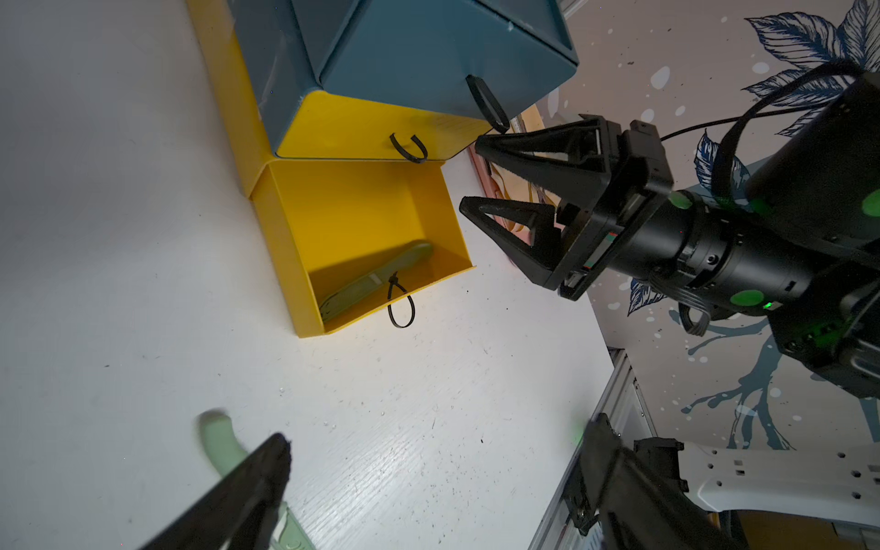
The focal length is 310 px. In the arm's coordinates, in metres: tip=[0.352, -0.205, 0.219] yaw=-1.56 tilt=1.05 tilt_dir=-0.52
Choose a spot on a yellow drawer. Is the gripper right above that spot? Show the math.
Yellow drawer: at (286, 257)
Where the gripper would land: (261, 418)
Error right in the image ≈ -0.012 m, ignoring height (the point only appears right of the landing spot because of the viewpoint)
Error up in the image ≈ 0.109 m
Image right, in the arm's axes = (cos(yaw), sin(yaw)) = (cos(-1.56), sin(-1.56)) = (0.011, -1.000)
Image up, in the arm's axes = (-sin(yaw), cos(yaw)) = (1.000, 0.011)
Move = error right × image right + error up × image up = -0.012 × (0.011, -1.000) + 0.109 × (1.000, 0.011) = (0.109, 0.013) m
Goal = tip + move = (0.352, -0.205) + (0.109, 0.013) = (0.461, -0.192) m
Distance to move = √(0.109² + 0.013²) = 0.110 m
Lined up (within 0.02 m)? 0.110 ≥ 0.02, so no
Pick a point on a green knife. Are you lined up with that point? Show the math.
Green knife: at (376, 281)
Where the gripper would land: (261, 418)
Error right in the image ≈ 0.081 m
Error up in the image ≈ 0.117 m
Image right, in the arm's axes = (cos(yaw), sin(yaw)) = (cos(-1.56), sin(-1.56)) = (0.011, -1.000)
Image up, in the arm's axes = (-sin(yaw), cos(yaw)) = (1.000, 0.011)
Move = error right × image right + error up × image up = 0.081 × (0.011, -1.000) + 0.117 × (1.000, 0.011) = (0.118, -0.080) m
Goal = tip + move = (0.352, -0.205) + (0.118, -0.080) = (0.470, -0.285) m
Distance to move = √(0.118² + (-0.080)²) = 0.143 m
Lined up (within 0.02 m)? 0.143 ≥ 0.02, so no
